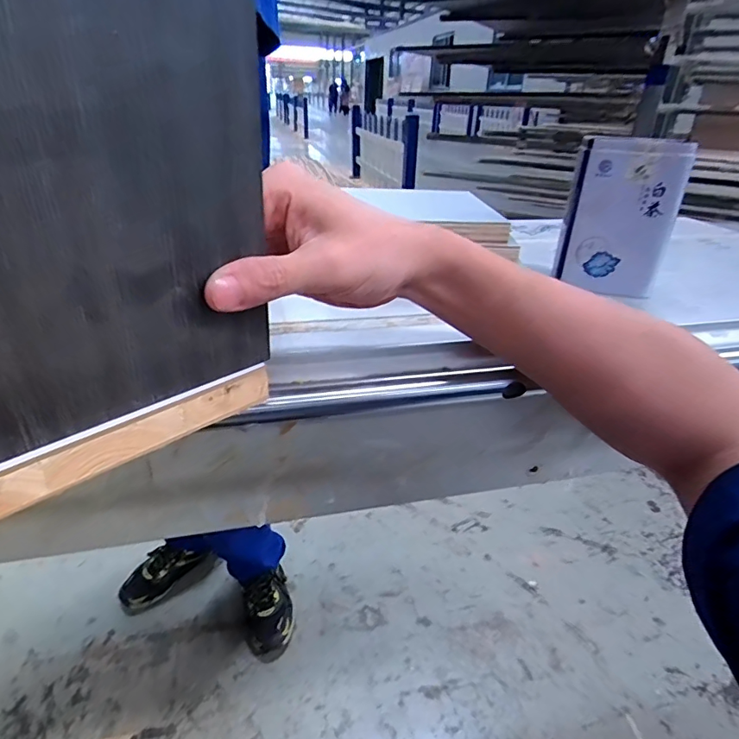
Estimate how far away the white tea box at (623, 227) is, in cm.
42.5
